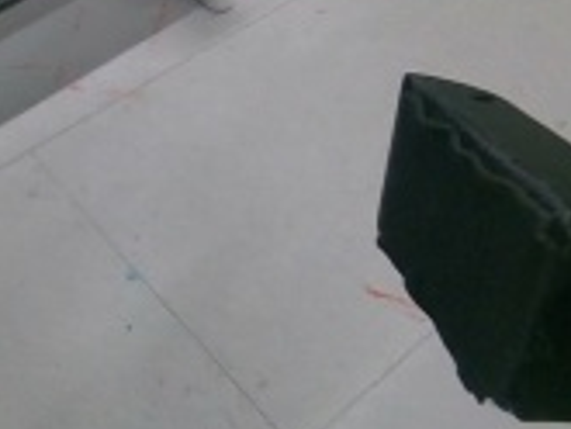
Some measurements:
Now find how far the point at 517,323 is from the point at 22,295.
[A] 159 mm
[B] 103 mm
B
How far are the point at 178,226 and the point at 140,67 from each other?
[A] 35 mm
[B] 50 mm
B
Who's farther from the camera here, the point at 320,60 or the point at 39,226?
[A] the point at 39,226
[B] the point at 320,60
B
